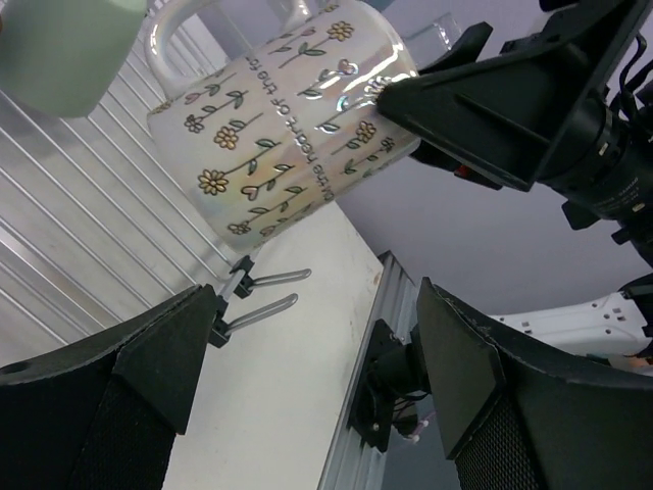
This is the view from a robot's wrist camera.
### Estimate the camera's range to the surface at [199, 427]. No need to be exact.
34 centimeters

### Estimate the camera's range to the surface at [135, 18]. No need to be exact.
27 centimeters

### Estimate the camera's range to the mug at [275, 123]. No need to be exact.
17 centimeters

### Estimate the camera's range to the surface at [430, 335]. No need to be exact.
13 centimeters

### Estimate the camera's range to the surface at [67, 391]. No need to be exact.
7 centimeters

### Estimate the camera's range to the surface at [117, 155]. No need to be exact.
39 centimeters

